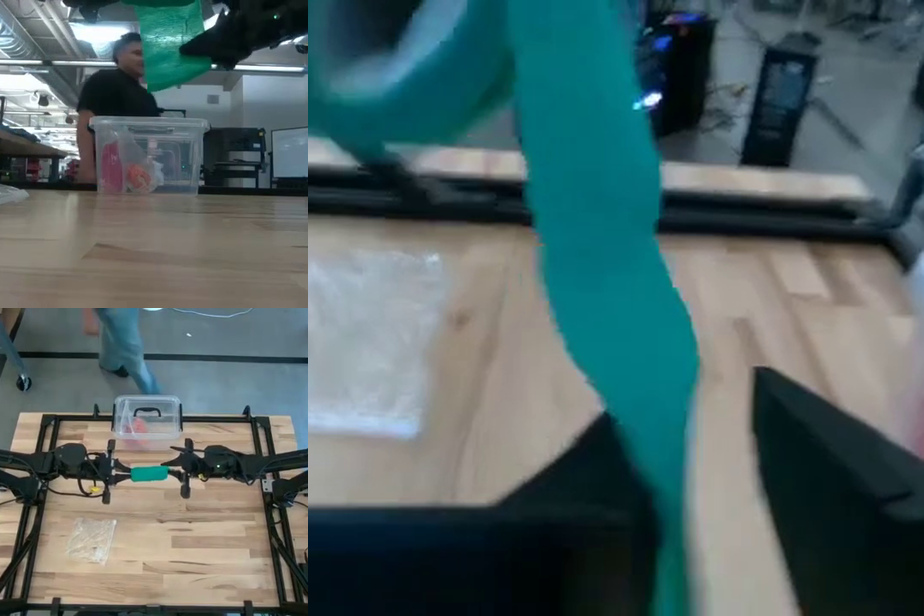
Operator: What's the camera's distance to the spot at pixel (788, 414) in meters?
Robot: Approximately 0.083 metres.
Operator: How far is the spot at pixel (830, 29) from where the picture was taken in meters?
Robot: Approximately 4.936 metres.
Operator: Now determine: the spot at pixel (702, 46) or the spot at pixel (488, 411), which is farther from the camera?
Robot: The spot at pixel (702, 46).
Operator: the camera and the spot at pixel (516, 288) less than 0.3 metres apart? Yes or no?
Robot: No.
